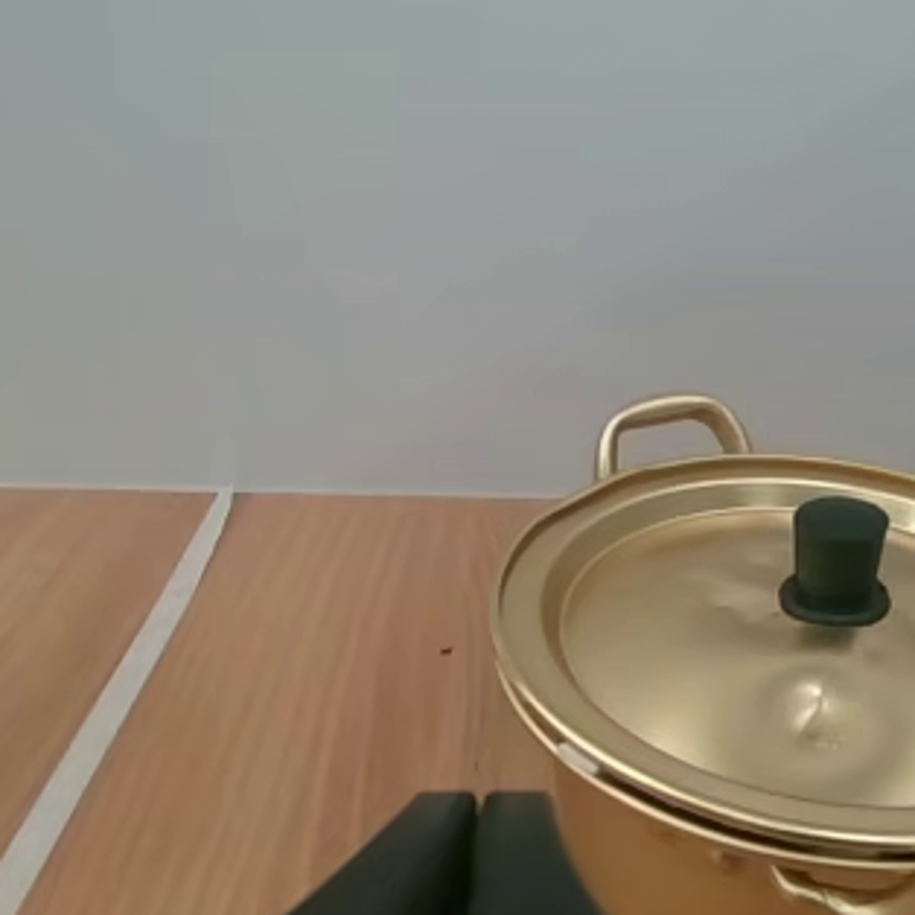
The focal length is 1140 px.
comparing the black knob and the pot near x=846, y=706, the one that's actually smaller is the black knob.
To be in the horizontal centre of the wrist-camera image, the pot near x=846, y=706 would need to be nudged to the left.
